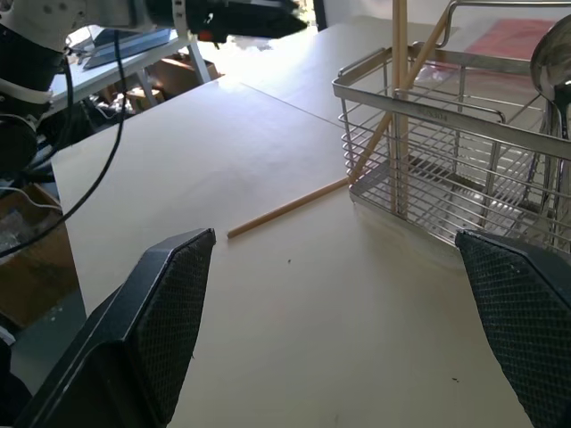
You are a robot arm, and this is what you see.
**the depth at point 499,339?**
8.0cm

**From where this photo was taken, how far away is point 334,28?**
86.0cm

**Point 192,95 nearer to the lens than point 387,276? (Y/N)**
N

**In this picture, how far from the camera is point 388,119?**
30.0cm

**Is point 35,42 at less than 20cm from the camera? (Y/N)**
N

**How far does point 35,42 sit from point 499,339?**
37.5cm

